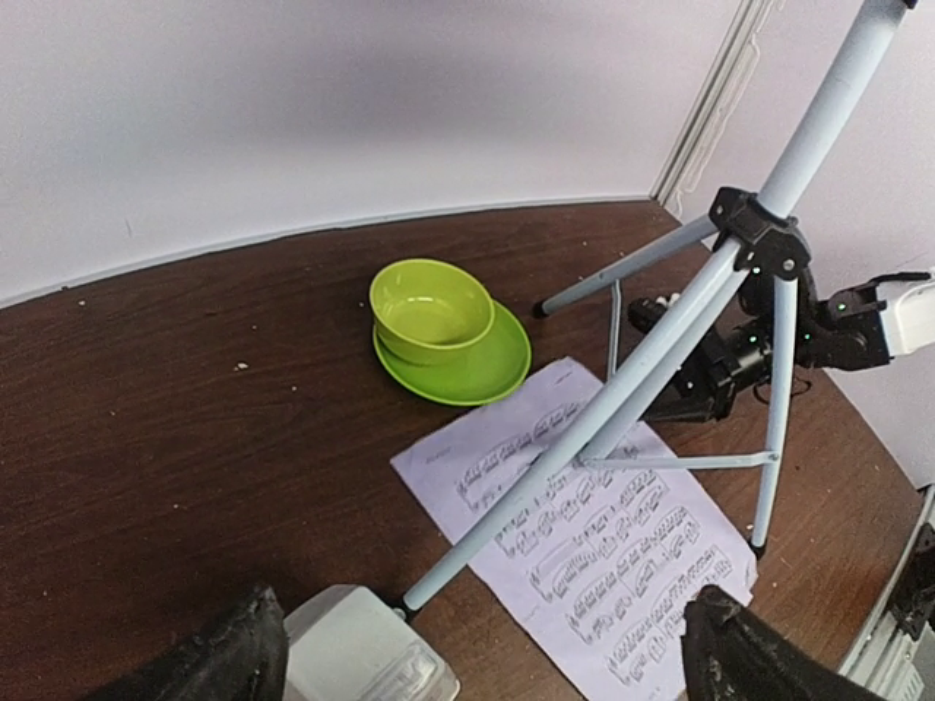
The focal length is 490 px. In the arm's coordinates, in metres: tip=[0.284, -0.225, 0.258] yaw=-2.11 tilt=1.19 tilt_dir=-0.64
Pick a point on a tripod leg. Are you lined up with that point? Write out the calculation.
Tripod leg: pixel (696, 230)
Spot straight below the gripper: (396, 698)
Gap right in the image ≈ 0.131 m
Gap up in the image ≈ 0.219 m
Image right, in the arm's axes = (cos(yaw), sin(yaw)) = (cos(-2.11), sin(-2.11)) = (-0.513, -0.858)
Image up, in the arm's axes = (-sin(yaw), cos(yaw)) = (0.858, -0.513)
Move = gap right * image right + gap up * image up = 0.131 * (-0.513, -0.858) + 0.219 * (0.858, -0.513) = (0.121, -0.225) m
Goal = tip + move = (0.284, -0.225) + (0.121, -0.225) = (0.405, -0.450) m
Distance to move = sqrt(0.121^2 + (-0.225)^2) = 0.255 m
Lined up (within 0.02 m)? 0.255 >= 0.02, so no
